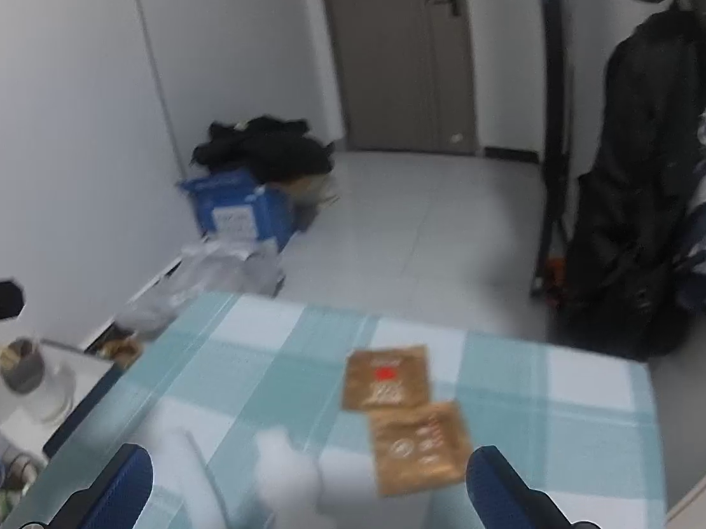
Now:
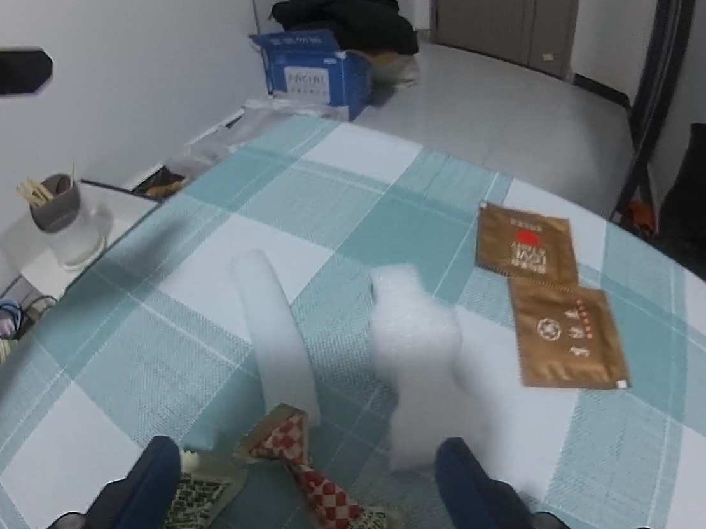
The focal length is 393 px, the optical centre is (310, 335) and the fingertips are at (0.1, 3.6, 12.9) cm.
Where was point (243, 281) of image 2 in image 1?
[170, 452]
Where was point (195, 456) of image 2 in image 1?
out of view
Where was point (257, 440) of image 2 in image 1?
out of view
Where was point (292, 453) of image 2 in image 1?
out of view
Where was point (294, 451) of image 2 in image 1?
out of view
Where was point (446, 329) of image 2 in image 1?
[307, 473]
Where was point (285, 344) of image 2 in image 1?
[202, 495]
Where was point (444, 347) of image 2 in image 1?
[305, 487]
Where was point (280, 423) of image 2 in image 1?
out of view
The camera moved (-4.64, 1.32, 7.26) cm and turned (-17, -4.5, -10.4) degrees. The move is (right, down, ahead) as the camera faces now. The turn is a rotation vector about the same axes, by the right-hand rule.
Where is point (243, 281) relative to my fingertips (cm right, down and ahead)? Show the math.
In image 1: (170, 452)
Lens distortion: too large to triangulate
Depth ≈ 18.5 cm
Right of the camera = (x - centre x) * depth / focal length = (243 - 310) * 18.5 / 393 = -3.2 cm
Down from the camera = (y - centre y) * depth / focal length = (281 - 335) * 18.5 / 393 = -2.5 cm
Offset = (right, down, depth) - fingertips = (-3.2, -2.5, 18.5) - (0.1, 3.6, 12.9) = (-3.3, -6.1, 5.6) cm
If I closed now, would that point be between the fingertips? no
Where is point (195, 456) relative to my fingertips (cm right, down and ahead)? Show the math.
In image 1: out of view, so can't triangulate
Depth ≈ 13.5 cm
Right of the camera ≈ -4.2 cm
Down from the camera ≈ 4.4 cm
Offset = (right, down, depth) - fingertips = (-4.2, 4.4, 13.5) - (0.1, 3.6, 12.9) = (-4.3, 0.8, 0.6) cm
If I closed now, would that point be between the fingertips? maybe
